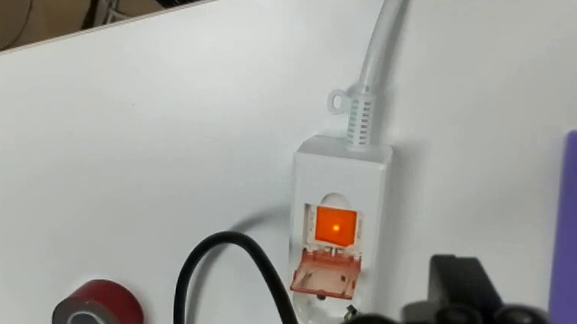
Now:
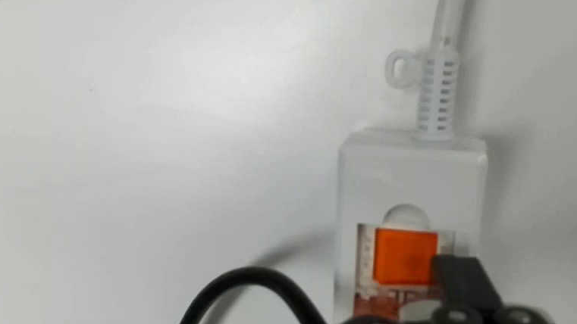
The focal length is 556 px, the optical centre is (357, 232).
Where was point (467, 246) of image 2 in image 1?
[373, 224]
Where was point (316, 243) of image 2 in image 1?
[276, 214]
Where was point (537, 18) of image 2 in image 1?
[427, 71]
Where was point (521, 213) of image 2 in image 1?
[419, 198]
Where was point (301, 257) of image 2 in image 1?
[266, 224]
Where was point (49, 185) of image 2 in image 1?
[93, 169]
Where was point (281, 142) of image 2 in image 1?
[257, 146]
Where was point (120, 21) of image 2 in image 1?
[144, 59]
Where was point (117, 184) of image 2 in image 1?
[141, 170]
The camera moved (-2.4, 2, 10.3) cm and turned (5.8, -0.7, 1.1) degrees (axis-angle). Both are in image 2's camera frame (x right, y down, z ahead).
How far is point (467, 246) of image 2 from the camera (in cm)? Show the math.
Same point in image 1: (373, 224)
Lens distortion: small
Without the rotation = (373, 224) rotated by (-5.8, 0.7, -1.1) degrees = (380, 280)
Parallax in x = 380 − 467 = -87 px
Pixels from centre = 380 − 357 = 23 px
Depth = (focal length × move right − pixels from centre × move ahead) / parallax = (556 × (-2.4) − 23 × 10.3) / (-87) = (-1334.4 − 236.9) / (-87) = -1571.3 / (-87) = 18.1 cm
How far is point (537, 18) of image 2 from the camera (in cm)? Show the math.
Same point in image 1: (427, 71)
Lens distortion: small
Without the rotation = (427, 71) rotated by (-5.8, 0.7, -1.1) degrees = (430, 129)
Parallax in y = 129 − 18 = 111 px
Pixels from centre = 129 − 232 = -103 px
Depth = (focal length × move down − pixels from centre × move ahead) / parallax = (556 × 2 − (-103) × 10.3) / 111 = (1112 − (-1060.9)) / 111 = 2172.9 / 111 = 19.6 cm
